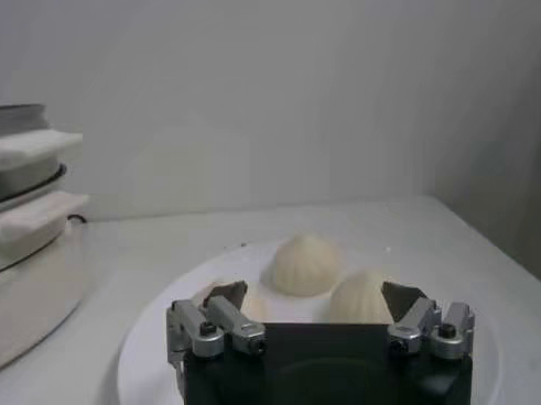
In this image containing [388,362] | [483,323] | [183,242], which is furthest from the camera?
[183,242]

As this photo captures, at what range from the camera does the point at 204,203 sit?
26.54 inches

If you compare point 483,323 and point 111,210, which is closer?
point 483,323

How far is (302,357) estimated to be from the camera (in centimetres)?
14.0

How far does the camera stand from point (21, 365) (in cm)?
35.9

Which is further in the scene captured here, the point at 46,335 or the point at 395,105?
the point at 395,105

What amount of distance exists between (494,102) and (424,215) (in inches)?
9.22

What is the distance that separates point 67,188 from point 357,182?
51.8 cm

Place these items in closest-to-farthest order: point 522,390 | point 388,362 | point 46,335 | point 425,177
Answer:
point 388,362 < point 522,390 < point 46,335 < point 425,177

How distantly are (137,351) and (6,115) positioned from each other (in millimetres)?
241

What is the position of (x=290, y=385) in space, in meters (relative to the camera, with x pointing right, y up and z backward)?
(0.007, -0.064, -0.124)

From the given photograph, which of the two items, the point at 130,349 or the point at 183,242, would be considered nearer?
the point at 130,349

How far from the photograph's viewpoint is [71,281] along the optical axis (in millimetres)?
430

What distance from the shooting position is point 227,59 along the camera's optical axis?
586mm

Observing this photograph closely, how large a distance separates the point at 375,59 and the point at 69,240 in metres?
0.515

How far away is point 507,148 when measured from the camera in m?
0.640

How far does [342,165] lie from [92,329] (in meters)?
0.456

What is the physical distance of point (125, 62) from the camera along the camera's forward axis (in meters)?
0.589

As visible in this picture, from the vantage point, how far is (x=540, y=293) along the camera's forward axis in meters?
0.397

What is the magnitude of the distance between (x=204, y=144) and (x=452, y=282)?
17.46 inches

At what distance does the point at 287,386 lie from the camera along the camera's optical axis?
0.124 meters

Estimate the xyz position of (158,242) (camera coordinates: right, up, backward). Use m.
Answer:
(-0.179, -0.064, -0.593)

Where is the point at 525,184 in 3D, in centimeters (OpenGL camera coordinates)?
(49.9, 3.6, -66.7)
